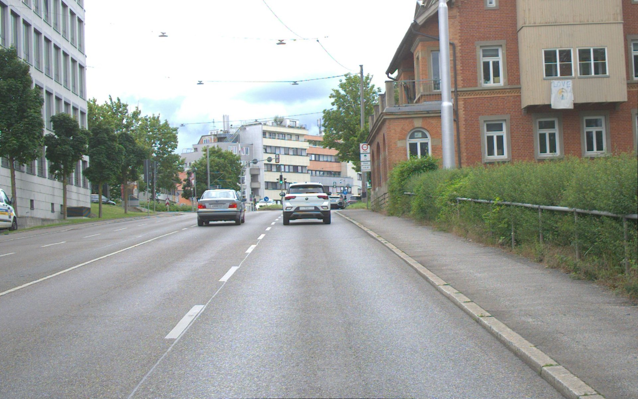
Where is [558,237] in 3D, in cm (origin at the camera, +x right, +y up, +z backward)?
(386, -68, -1824)

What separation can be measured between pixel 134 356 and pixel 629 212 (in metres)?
6.64

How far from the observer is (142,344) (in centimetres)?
1062

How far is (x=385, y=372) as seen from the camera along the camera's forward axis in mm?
9123

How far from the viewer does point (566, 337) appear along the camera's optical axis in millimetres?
10230

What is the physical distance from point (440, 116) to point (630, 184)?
37.0m

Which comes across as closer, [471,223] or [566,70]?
[471,223]

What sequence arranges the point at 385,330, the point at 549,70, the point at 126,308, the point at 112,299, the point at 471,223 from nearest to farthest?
the point at 385,330 < the point at 126,308 < the point at 112,299 < the point at 471,223 < the point at 549,70

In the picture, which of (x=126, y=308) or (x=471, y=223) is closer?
(x=126, y=308)

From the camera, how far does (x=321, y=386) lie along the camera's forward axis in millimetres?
8399

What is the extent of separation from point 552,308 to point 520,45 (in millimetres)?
39538

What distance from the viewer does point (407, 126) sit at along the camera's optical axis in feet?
165

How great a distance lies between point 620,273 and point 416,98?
44418 millimetres

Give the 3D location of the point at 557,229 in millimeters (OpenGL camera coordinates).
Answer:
(3802, -537, -17993)

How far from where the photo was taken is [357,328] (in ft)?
38.7

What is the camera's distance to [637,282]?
43.1ft

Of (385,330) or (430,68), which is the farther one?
(430,68)

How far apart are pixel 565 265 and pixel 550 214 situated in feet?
6.88

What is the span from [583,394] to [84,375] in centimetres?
392

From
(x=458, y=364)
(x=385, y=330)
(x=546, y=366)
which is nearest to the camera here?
(x=546, y=366)

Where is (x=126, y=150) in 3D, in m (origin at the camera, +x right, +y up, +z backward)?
(-12.79, 3.01, -76.52)

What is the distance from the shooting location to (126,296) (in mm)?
15451

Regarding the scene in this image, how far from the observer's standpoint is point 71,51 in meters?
76.6
